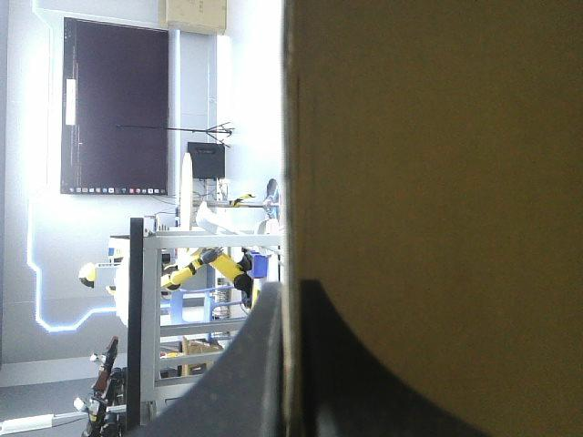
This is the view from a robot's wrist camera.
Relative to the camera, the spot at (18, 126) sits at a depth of 201.3in.
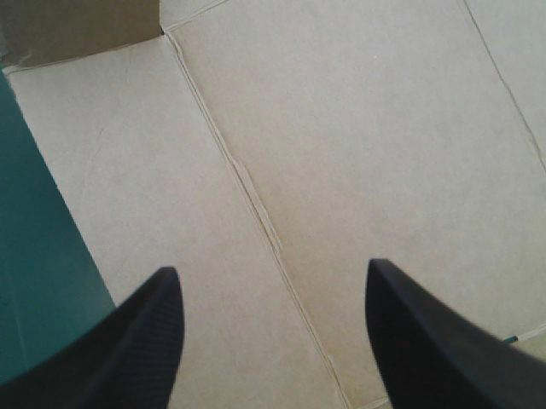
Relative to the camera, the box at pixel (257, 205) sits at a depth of 11.1in.
